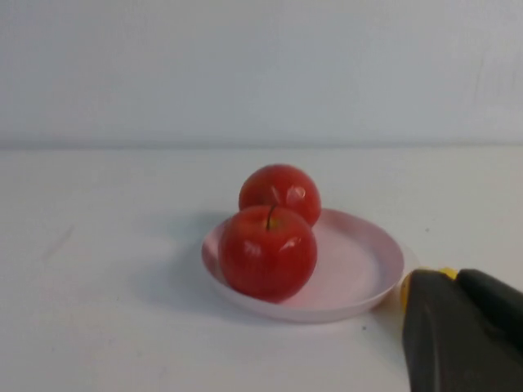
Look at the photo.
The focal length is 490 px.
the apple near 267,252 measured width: 7.8 cm
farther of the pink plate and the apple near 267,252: the pink plate
